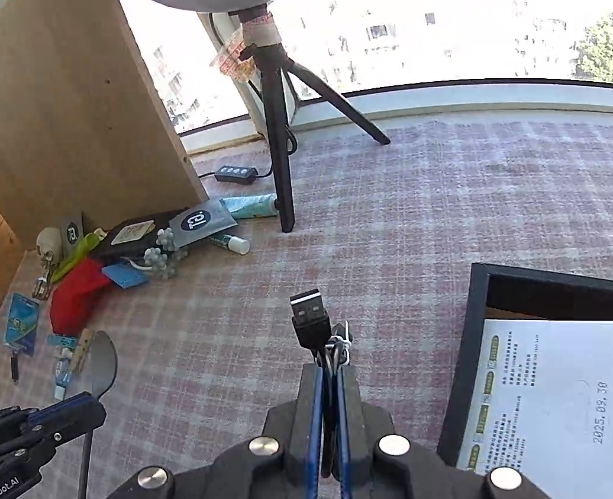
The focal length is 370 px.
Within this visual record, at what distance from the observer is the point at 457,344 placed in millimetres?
255

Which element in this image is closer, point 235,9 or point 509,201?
point 235,9

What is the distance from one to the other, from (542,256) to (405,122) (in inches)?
9.64

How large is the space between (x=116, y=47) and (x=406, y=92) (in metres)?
0.359

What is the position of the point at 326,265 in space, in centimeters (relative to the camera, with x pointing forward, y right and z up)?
(34.2, 1.9, -1.5)

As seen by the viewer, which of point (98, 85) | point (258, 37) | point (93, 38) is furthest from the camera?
point (98, 85)

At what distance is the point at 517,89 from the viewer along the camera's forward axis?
15.09 inches

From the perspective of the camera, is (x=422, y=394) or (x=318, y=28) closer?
(x=422, y=394)

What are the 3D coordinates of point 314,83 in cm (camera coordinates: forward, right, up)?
(34.1, 0.6, 16.7)

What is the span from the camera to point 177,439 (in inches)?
11.21

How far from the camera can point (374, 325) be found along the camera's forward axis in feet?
0.950

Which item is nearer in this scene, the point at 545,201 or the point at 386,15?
the point at 545,201

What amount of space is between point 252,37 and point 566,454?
15.17 inches

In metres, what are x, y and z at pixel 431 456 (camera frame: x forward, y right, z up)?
(0.068, 0.028, -0.046)

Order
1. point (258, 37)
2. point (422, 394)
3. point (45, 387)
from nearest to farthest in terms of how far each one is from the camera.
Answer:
1. point (422, 394)
2. point (258, 37)
3. point (45, 387)

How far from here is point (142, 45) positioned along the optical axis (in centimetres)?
44.5

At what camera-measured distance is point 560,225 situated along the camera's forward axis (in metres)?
0.279

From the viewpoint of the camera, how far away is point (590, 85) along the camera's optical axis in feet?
1.140

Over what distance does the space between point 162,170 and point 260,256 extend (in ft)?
0.575

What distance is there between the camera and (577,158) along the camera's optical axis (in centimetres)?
31.4

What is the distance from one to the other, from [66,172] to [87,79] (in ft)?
0.561

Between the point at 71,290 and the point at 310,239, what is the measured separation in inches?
12.61

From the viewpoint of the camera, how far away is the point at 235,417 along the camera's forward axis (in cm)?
28.1
